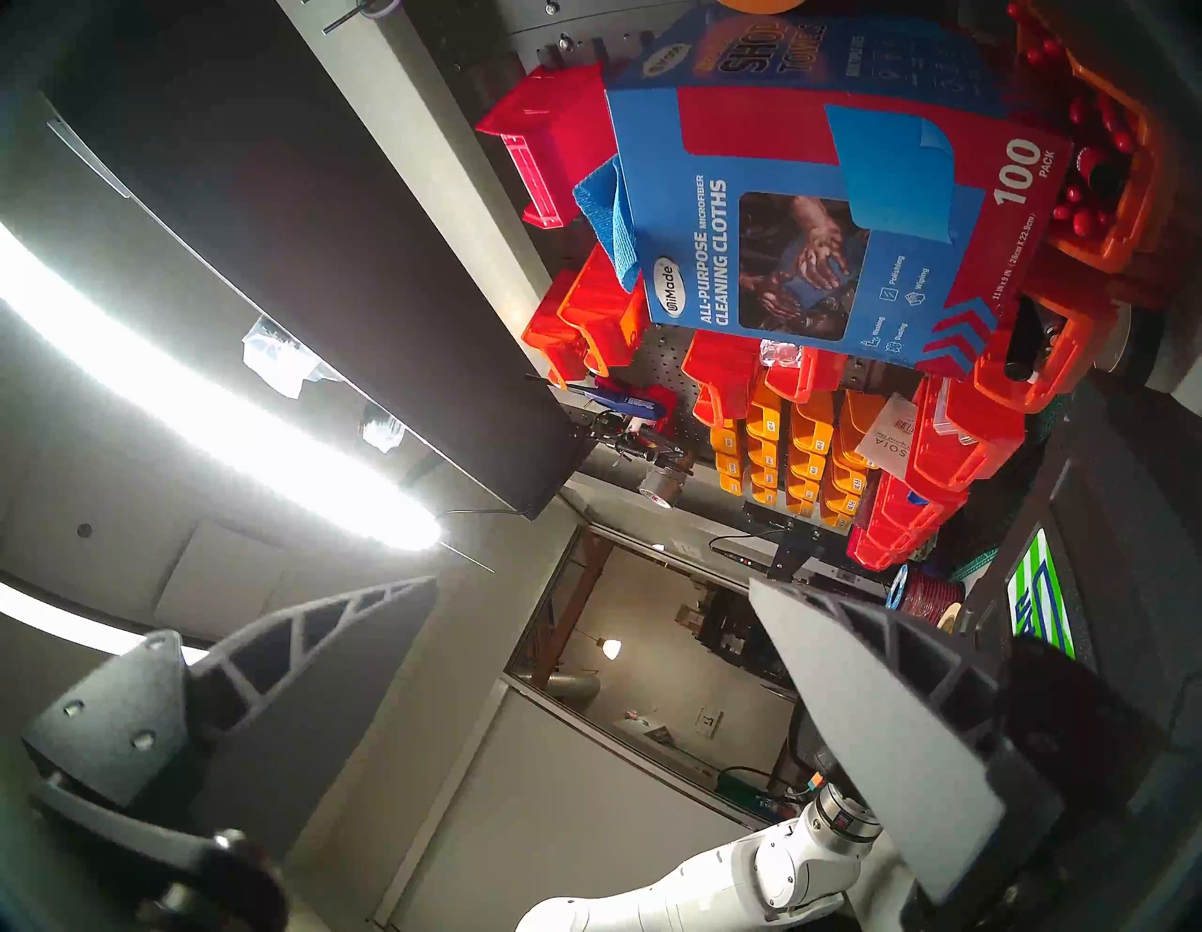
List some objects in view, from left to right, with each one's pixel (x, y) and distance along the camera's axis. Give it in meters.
- red plastic bin: [555, 127], 0.362 m
- red plastic bin: [565, 348], 0.642 m
- blue microfiber cloth: [602, 197], 0.337 m
- red plastic bin: [612, 321], 0.540 m
- red plastic bin: [726, 367], 0.520 m
- orange plastic bin: [763, 422], 0.692 m
- orange plastic bin: [812, 421], 0.693 m
- red plastic bin: [819, 369], 0.403 m
- orange plastic bin: [859, 410], 0.607 m
- red plastic bin: [861, 548], 0.703 m
- wire spool: [913, 592], 0.593 m
- red plastic bin: [962, 436], 0.404 m

